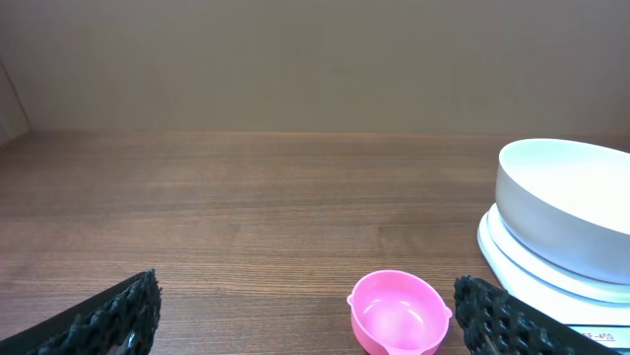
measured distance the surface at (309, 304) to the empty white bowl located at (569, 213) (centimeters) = 22.0
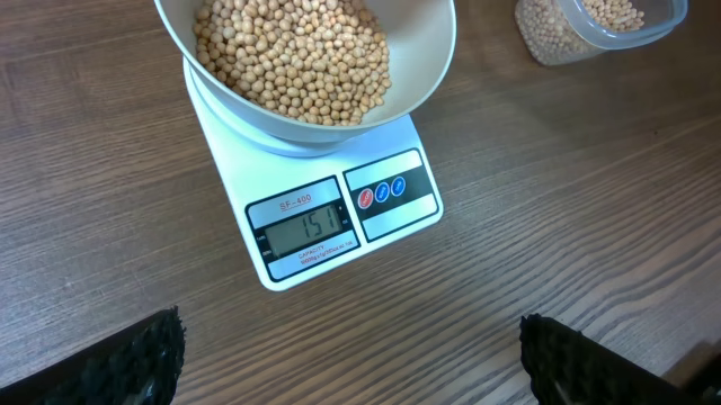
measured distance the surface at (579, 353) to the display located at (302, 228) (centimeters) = 19.7
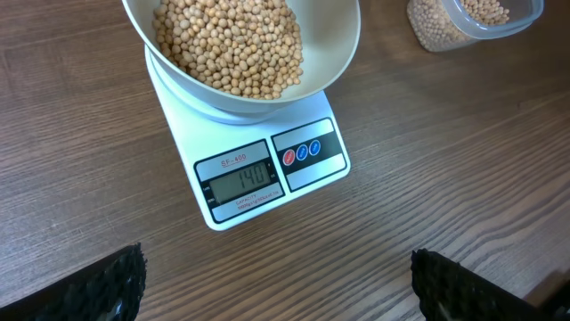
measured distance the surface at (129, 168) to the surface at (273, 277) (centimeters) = 15.9
